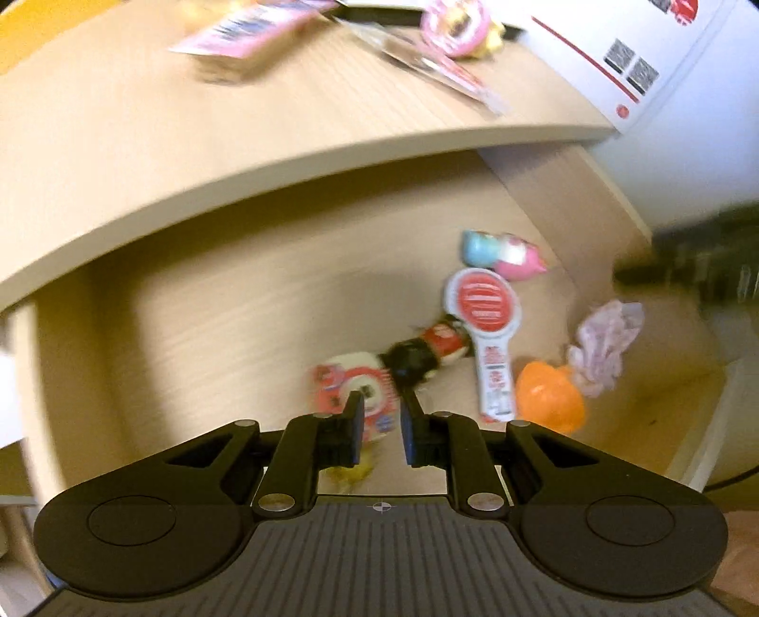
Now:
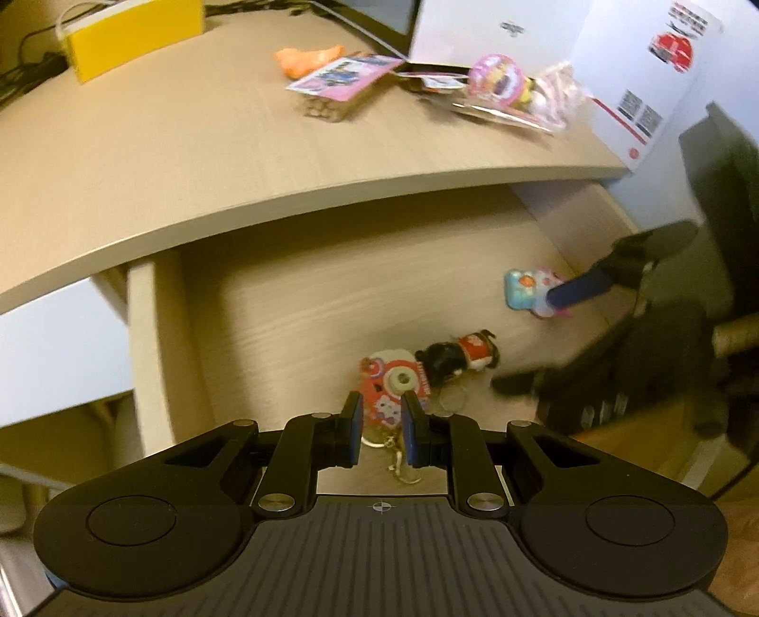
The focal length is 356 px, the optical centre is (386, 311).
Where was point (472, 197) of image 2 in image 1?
[430, 159]
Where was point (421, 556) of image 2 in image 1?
on the gripper
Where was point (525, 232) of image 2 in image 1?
[492, 198]
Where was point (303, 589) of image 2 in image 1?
on the gripper
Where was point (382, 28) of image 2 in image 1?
out of view
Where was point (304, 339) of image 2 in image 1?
[233, 346]
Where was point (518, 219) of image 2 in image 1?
[484, 183]
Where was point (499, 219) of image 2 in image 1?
[462, 183]
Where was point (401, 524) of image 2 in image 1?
on the gripper
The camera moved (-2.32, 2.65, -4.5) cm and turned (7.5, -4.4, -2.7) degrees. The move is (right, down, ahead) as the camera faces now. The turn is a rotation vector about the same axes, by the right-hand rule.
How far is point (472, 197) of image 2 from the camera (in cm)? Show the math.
Same point in image 1: (430, 159)
Lens distortion: too large to triangulate
Depth ≈ 38.1 cm
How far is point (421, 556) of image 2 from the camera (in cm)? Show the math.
Same point in image 1: it moves with the camera, so can't triangulate
Depth ≈ 4.7 cm
